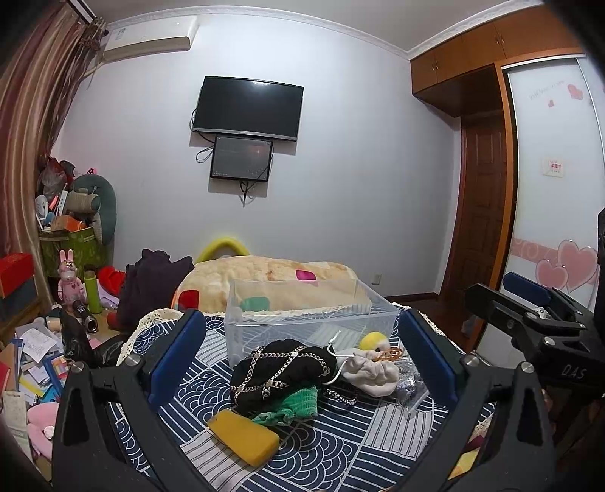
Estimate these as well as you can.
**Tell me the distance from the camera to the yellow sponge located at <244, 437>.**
The depth is 14.9 cm.

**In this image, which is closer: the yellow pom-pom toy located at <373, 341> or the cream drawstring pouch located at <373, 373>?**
That's the cream drawstring pouch.

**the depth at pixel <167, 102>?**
I'd estimate 123.0 cm.

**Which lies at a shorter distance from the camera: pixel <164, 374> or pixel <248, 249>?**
The closer one is pixel <164, 374>.

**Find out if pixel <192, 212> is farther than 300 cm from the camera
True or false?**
False.

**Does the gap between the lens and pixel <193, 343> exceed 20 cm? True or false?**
False.

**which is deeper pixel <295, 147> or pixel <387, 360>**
It would be pixel <295, 147>.

